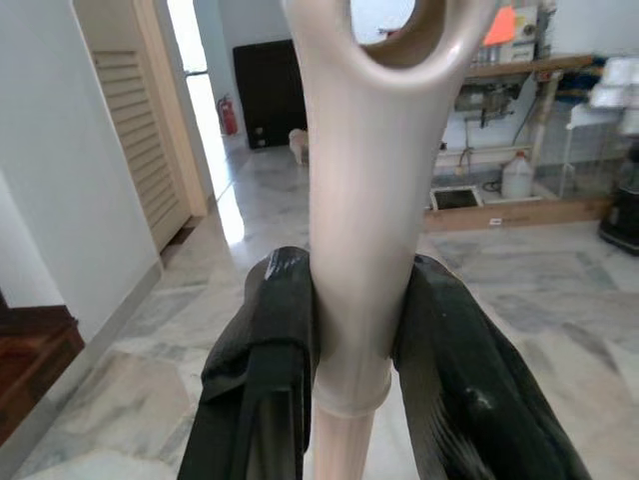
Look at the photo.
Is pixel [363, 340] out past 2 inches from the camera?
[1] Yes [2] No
1
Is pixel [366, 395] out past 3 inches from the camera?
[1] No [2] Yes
2
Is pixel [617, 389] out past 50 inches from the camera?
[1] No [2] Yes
1
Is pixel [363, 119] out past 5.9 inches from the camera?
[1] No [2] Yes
1
